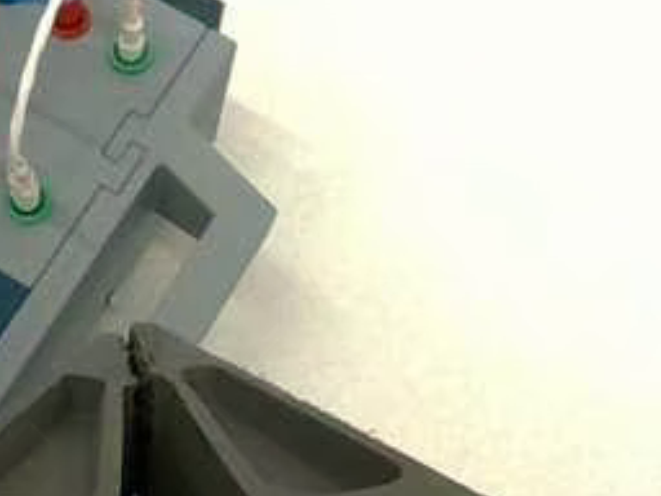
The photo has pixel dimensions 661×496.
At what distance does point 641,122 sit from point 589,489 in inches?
5.56

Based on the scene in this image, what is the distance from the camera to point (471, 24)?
45.3cm

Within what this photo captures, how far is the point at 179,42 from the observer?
335mm

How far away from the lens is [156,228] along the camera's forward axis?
353mm

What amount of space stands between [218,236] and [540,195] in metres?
0.15

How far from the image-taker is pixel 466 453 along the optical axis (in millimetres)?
400

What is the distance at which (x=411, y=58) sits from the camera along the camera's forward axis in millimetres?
444

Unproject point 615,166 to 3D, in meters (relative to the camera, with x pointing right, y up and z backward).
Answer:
(0.103, 0.031, -0.445)

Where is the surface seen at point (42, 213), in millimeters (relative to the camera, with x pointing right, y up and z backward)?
(-83, 10, -312)

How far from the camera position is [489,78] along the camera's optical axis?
0.45 metres

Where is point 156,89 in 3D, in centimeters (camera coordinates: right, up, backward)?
(-5.3, 4.8, -32.9)

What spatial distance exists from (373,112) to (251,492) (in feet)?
1.15

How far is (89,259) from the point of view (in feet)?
1.03

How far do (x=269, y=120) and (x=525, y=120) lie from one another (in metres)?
0.10

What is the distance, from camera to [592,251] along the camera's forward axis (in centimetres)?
43.3

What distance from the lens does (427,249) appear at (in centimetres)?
42.1
